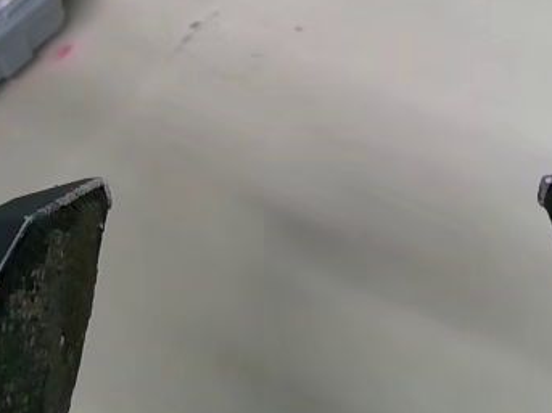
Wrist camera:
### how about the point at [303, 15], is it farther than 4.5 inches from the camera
yep

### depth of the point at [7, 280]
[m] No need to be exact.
Roughly 0.06 metres from the viewpoint.

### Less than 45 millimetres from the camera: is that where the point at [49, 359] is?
nope

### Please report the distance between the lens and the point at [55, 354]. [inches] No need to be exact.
The point at [55, 354] sits about 3 inches away.

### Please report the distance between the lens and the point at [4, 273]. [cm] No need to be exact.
Around 6 centimetres.

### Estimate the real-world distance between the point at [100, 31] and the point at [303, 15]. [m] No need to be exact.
The distance is about 0.08 metres.

